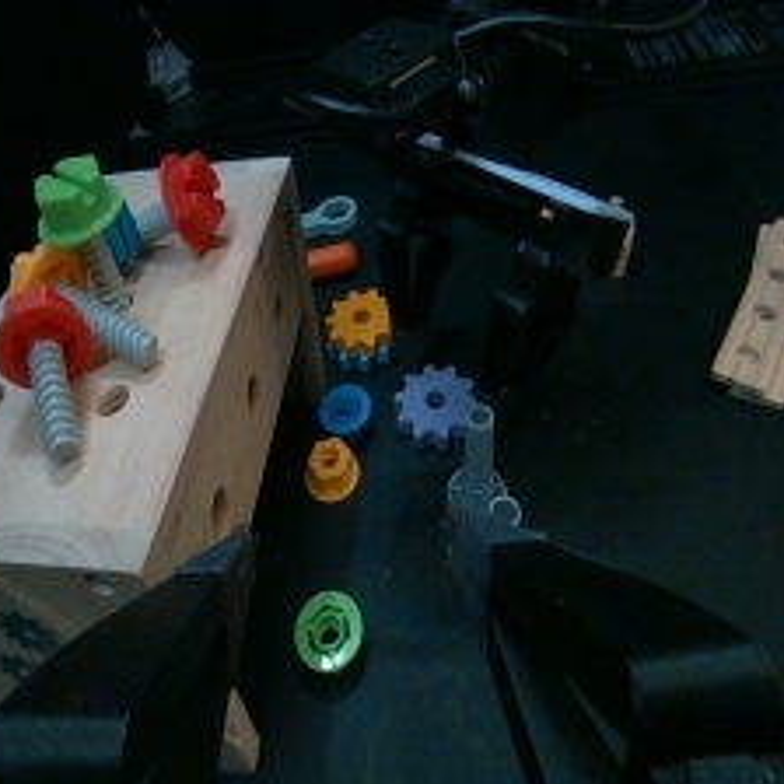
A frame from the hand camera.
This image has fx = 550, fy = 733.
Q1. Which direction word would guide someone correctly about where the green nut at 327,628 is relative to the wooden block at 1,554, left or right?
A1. right

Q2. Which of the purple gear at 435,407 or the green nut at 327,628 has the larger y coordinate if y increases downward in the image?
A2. the green nut

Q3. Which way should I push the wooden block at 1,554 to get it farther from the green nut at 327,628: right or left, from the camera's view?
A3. left

